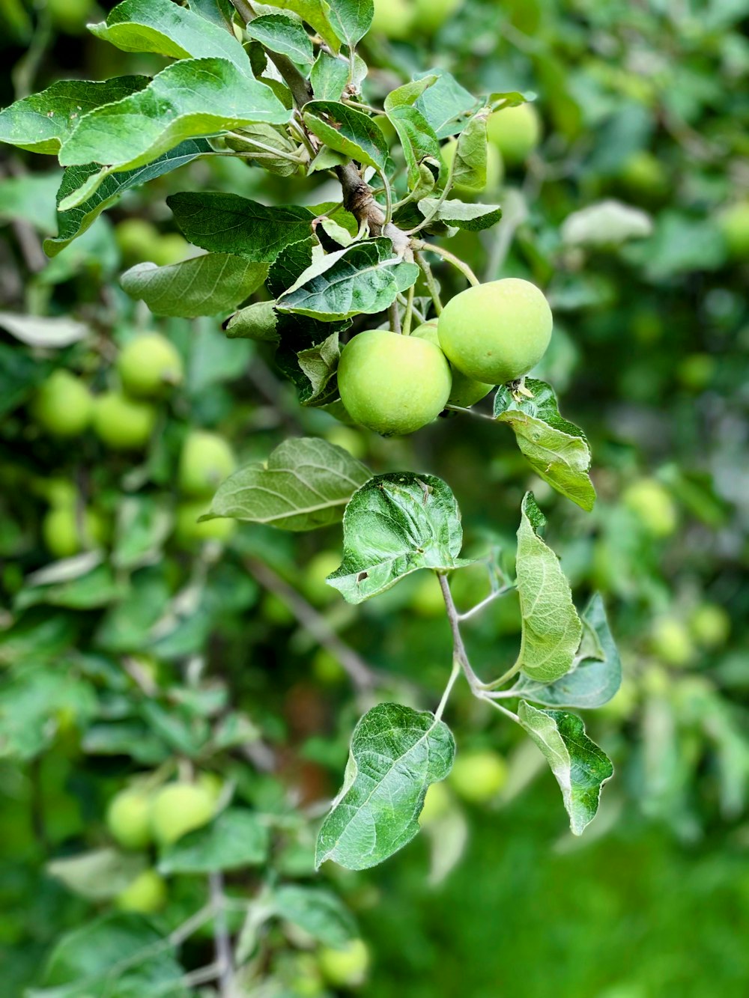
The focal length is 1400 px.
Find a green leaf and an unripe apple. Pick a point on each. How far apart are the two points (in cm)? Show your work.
Green leaf: at (172, 114), depth ~ 59.8 cm
Unripe apple: at (496, 329), depth ~ 64.5 cm
Offset in the image plane ~ 16.7 cm
Depth offset = 64.5 - 59.8 = 4.7 cm
Distance = sqrt(offset in the image plane**2 + depth offset**2) = sqrt(16.7**2 + 4.7**2) = 17.3 cm
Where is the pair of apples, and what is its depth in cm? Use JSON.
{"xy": [446, 357], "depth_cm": 68.8}
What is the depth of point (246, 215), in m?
0.70
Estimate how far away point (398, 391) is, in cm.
65.3
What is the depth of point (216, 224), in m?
0.70
